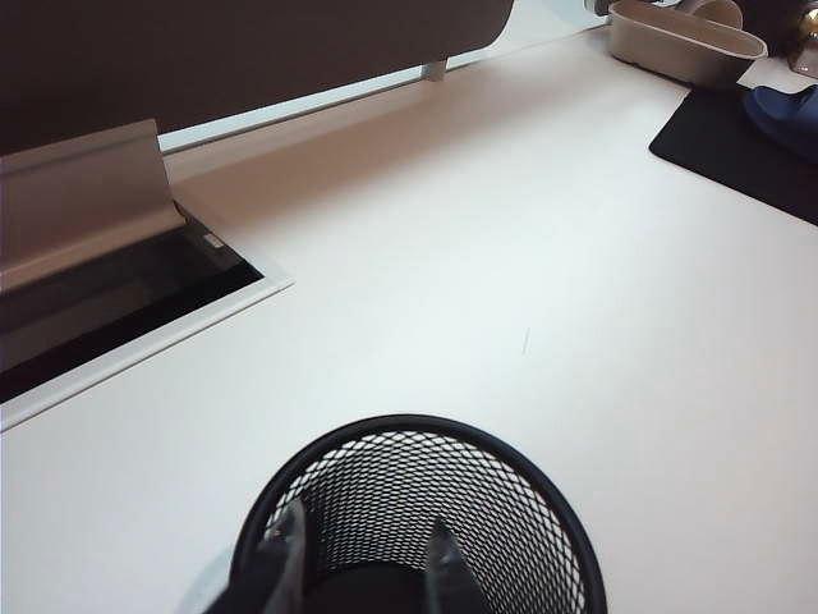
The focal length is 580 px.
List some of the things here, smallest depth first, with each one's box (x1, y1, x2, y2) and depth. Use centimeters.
1. black mesh pen holder: [231, 416, 607, 614]; 18.9 cm
2. dark blue object: [744, 84, 818, 164]; 59.9 cm
3. black mat: [649, 88, 818, 225]; 60.9 cm
4. beige plastic basket: [610, 0, 767, 88]; 67.5 cm

